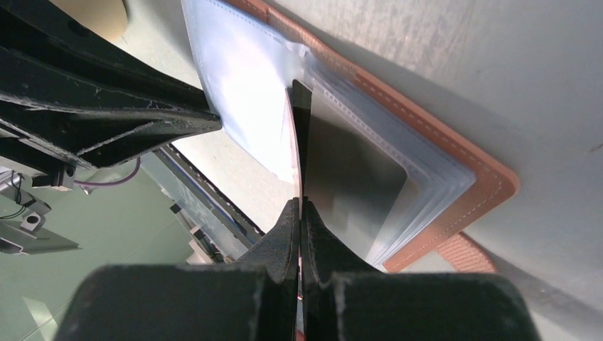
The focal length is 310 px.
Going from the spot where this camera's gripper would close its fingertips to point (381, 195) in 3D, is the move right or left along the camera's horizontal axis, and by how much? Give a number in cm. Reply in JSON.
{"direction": "right", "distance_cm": 3.1}

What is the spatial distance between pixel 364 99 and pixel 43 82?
0.133 metres

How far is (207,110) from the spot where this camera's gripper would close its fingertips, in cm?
9.3

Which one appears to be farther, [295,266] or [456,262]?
[456,262]

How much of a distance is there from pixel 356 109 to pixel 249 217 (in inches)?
11.18

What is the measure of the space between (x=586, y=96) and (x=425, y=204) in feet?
0.163

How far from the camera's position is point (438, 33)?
0.077m

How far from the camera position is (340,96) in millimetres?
102

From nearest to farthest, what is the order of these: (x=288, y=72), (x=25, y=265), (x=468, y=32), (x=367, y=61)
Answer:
(x=468, y=32)
(x=367, y=61)
(x=288, y=72)
(x=25, y=265)

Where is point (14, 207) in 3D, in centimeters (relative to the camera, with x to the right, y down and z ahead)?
(-82.4, 10.6, 86.4)

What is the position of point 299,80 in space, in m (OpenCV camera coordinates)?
(-0.002, -0.034, 0.115)

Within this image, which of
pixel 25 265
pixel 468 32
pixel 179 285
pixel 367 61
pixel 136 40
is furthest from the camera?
pixel 25 265

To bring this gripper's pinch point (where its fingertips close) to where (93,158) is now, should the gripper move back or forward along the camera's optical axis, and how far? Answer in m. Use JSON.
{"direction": "forward", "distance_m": 0.029}

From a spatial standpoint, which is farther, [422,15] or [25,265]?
[25,265]

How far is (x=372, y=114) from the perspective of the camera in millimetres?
99

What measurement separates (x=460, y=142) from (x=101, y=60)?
16.5 cm

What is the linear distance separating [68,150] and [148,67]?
6.1cm

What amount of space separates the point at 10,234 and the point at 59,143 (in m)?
0.912

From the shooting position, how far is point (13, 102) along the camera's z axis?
0.432ft

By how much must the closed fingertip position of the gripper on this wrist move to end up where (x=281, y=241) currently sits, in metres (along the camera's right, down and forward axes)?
(-0.005, 0.004, -0.057)

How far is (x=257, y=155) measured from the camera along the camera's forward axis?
0.620 ft

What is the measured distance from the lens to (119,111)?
15.0cm

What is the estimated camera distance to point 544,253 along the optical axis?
0.096 meters

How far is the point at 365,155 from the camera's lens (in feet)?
0.358

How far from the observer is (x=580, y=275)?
3.61 inches

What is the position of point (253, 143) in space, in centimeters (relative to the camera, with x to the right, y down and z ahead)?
(-3.0, -1.6, 18.0)

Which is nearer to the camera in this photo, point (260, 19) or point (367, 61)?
point (367, 61)
